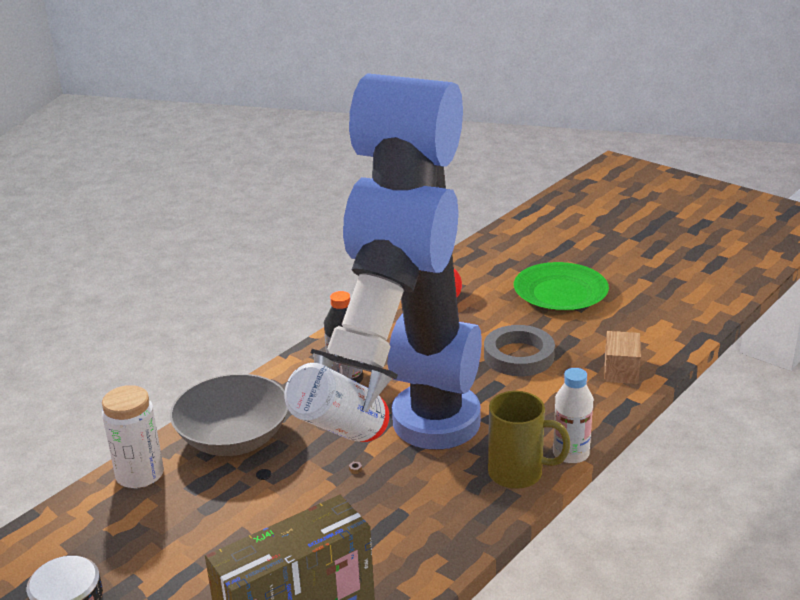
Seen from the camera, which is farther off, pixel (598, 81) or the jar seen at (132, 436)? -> pixel (598, 81)
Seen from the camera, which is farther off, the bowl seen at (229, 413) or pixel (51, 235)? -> pixel (51, 235)
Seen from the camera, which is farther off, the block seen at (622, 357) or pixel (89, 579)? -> block seen at (622, 357)
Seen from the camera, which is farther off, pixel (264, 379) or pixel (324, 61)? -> pixel (324, 61)
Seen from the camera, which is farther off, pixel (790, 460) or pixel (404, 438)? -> pixel (790, 460)
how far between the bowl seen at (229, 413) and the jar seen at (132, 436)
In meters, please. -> 0.21
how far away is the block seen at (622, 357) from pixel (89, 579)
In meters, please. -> 0.83
